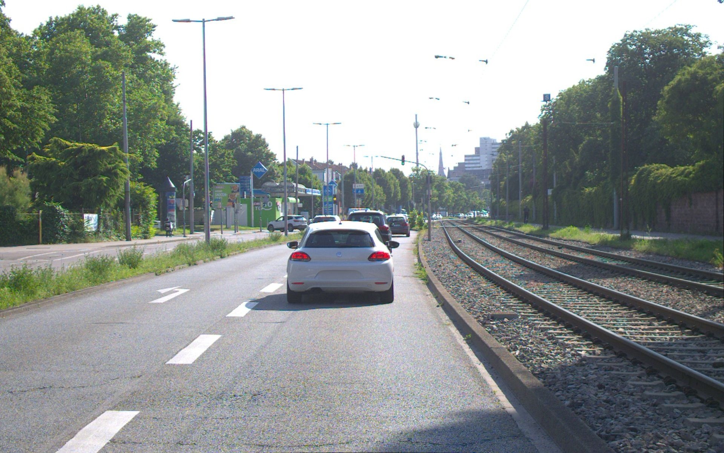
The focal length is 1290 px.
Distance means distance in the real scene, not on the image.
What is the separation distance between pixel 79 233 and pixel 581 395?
6729 cm

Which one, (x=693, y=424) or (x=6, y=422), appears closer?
(x=693, y=424)

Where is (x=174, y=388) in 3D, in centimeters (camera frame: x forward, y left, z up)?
(1151, 165, -147)

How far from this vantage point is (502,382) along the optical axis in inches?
475

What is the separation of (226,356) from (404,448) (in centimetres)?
578

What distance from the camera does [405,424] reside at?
960 centimetres

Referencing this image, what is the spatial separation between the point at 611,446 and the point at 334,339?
316 inches

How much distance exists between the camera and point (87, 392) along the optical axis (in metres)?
11.2

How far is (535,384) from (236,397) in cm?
253

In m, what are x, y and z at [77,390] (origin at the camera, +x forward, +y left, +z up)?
(11.27, 2.46, -1.46)

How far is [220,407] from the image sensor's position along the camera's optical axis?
1028 cm

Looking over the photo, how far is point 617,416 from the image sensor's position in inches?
361

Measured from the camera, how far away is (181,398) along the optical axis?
1084 cm

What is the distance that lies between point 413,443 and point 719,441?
2.01 meters

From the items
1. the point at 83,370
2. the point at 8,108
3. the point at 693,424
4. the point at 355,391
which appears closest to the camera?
the point at 693,424

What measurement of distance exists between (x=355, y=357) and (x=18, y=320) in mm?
7063

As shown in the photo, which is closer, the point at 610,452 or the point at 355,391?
the point at 610,452

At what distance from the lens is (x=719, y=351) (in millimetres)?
13923

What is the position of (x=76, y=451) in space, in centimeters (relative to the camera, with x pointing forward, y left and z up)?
(843, 185, -149)

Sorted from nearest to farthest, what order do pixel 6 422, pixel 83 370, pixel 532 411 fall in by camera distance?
pixel 6 422 → pixel 532 411 → pixel 83 370

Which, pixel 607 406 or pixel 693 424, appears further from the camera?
pixel 607 406

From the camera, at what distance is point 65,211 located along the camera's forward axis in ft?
242

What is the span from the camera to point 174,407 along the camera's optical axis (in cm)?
1030
